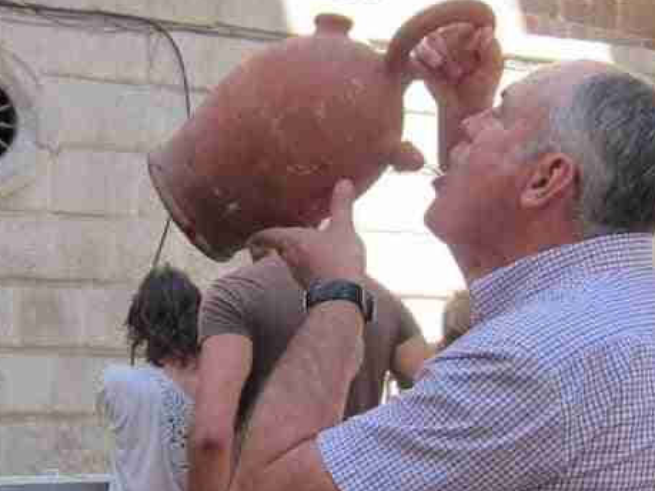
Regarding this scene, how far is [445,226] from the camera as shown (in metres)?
1.68

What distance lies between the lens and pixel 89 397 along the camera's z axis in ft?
24.1

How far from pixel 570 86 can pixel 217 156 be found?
635 mm

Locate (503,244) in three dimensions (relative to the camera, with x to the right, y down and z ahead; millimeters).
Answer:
(210, 0, 1653)

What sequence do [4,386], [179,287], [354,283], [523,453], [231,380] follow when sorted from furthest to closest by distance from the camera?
[4,386] > [179,287] > [231,380] > [354,283] > [523,453]

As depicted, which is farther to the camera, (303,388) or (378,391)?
(378,391)

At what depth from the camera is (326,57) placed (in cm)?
208

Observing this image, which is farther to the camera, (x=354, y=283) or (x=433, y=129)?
(x=433, y=129)

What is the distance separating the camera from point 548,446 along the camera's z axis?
4.80ft

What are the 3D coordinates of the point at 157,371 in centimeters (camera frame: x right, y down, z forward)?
(-46, 34, 369)

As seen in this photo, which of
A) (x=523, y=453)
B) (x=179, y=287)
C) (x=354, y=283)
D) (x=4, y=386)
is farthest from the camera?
(x=4, y=386)

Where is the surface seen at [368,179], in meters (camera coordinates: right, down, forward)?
(0.06, -0.10, 2.07)

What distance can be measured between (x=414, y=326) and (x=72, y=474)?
4143 millimetres

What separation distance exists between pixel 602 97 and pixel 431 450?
1.55 feet

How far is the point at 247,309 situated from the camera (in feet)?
10.1

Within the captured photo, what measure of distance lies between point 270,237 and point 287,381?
1.04 feet

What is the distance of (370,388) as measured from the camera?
336 centimetres

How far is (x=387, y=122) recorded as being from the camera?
2.05m

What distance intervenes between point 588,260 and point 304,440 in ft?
1.30

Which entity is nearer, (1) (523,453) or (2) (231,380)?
(1) (523,453)

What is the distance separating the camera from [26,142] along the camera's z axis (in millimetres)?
7356

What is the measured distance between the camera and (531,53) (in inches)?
342

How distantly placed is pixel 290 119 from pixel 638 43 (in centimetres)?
1218
